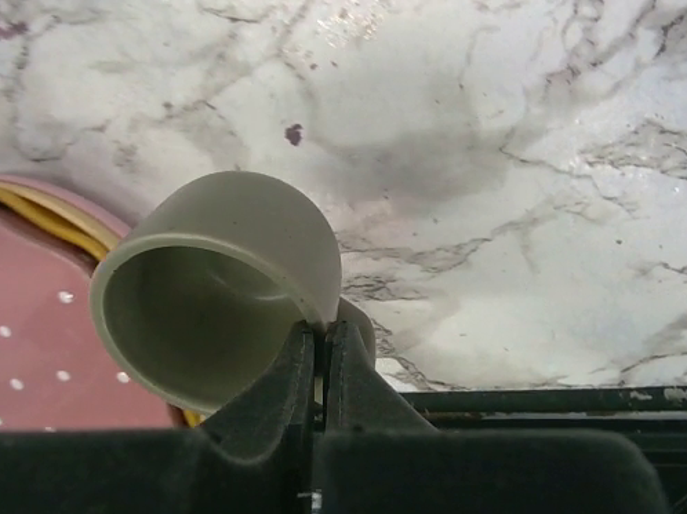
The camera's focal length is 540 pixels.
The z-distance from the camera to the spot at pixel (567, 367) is 0.256 m.
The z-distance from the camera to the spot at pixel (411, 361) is 0.275 m.
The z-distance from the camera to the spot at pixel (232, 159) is 0.253 m.
